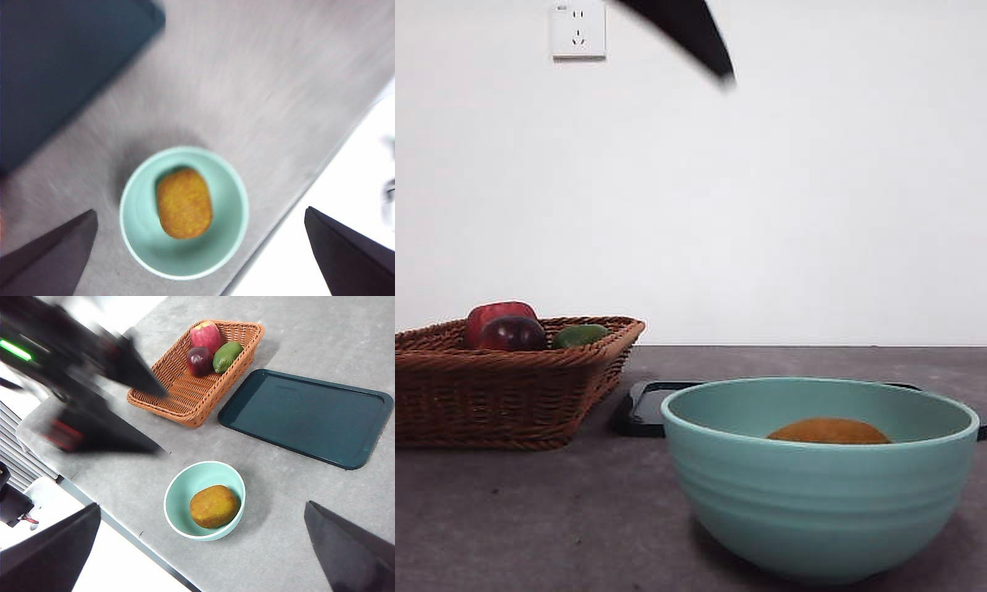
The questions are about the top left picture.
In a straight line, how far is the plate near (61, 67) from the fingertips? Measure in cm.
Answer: 28.4 centimeters
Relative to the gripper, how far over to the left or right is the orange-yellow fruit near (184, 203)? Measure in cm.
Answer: left 1.9 centimeters
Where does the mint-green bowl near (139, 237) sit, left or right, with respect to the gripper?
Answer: left
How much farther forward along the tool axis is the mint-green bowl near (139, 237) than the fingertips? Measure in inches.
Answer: 5.1 inches
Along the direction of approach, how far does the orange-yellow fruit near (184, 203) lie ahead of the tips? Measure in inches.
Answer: 5.5 inches
